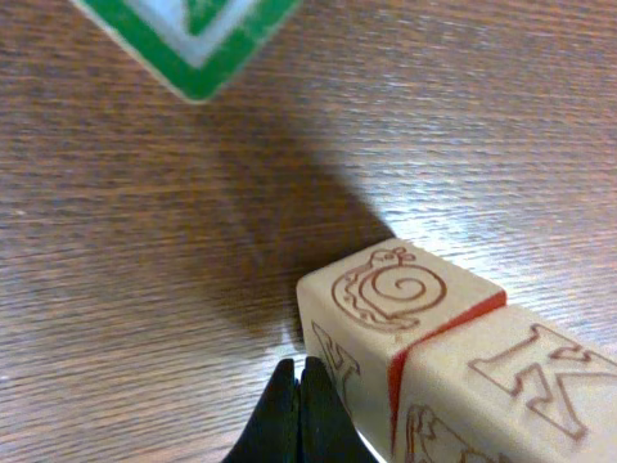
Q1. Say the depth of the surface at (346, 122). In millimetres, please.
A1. The camera is 89mm from the surface at (346, 122).

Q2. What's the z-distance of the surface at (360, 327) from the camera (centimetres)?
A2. Depth: 7.7cm.

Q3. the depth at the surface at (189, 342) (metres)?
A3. The camera is 0.095m from the surface at (189, 342).

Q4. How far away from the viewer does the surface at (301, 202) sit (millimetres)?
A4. It's about 92mm away.

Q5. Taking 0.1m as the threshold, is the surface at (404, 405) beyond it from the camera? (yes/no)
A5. No.

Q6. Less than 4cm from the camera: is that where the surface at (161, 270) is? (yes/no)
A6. No.

